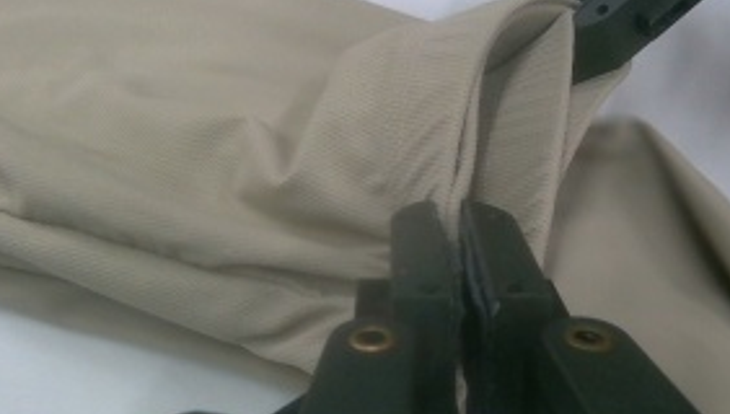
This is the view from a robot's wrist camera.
- What's the range from the camera to the point at <112, 311>?
(A) 9.1 cm
(B) 15.4 cm
- B
- What's the camera's distance to the point at <604, 200>?
(A) 11.3 cm
(B) 19.2 cm
(C) 6.7 cm
- B
- Between the point at <612, 280> and the point at <22, 376>, which is further from where the shot was taken?
(A) the point at <22, 376>
(B) the point at <612, 280>
- B
- Camera distance of the point at <102, 296>?
(A) 10.3 cm
(B) 15.6 cm
- B
- depth of the point at <539, 32>
(A) 15.3 cm
(B) 8.6 cm
- A
- For this image, determine the depth of the point at <242, 182>.
(A) 16.8 cm
(B) 68.0 cm
(C) 136.9 cm
(D) 33.8 cm
- A
- Could you tell me how far apart the point at <22, 376> and the point at <539, 32> really are?
(A) 16.4 cm
(B) 8.6 cm
- A
